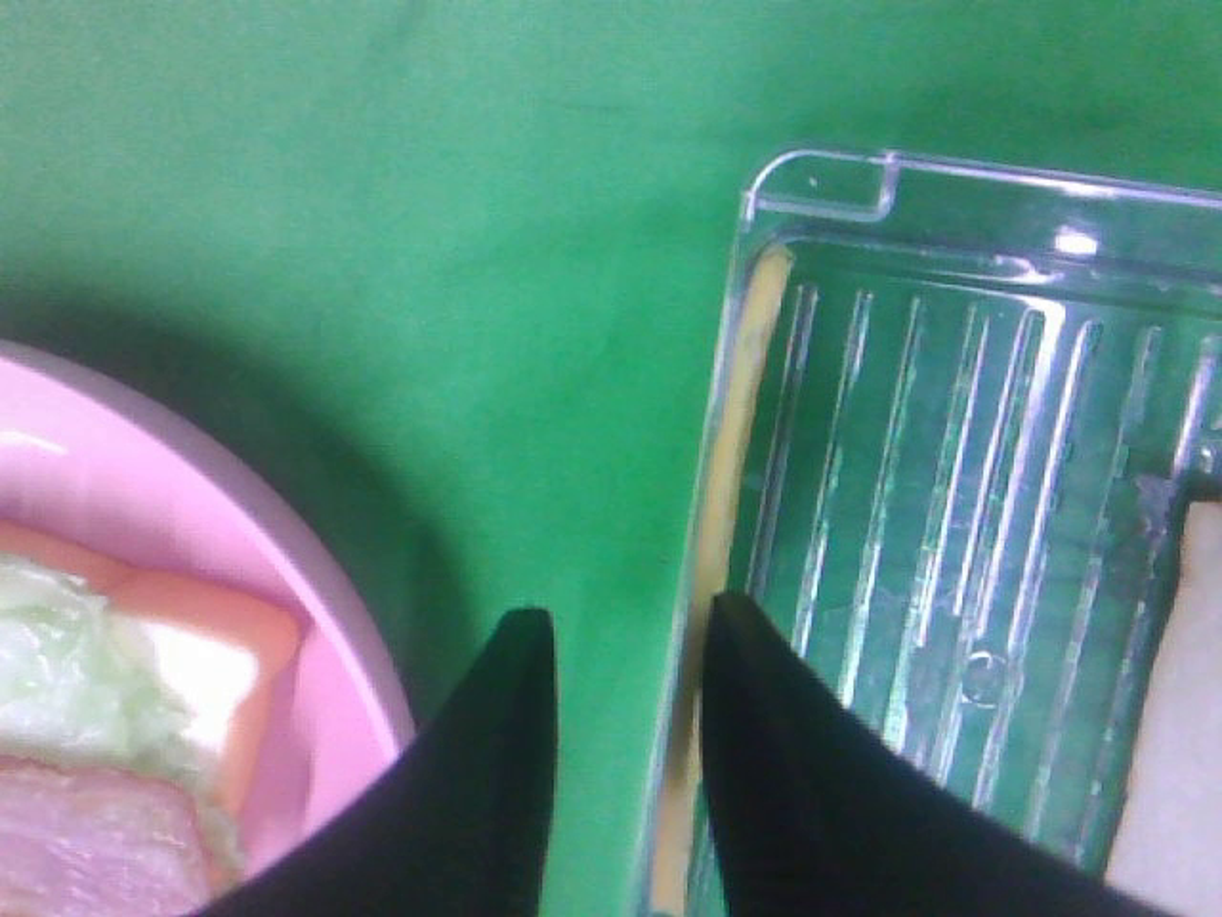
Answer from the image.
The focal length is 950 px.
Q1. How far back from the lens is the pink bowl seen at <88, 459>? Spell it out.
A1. Eight inches.

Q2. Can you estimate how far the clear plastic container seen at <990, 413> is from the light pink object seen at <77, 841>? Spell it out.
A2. Eight inches.

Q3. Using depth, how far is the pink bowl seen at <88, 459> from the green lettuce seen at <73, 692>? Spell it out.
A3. Two inches.

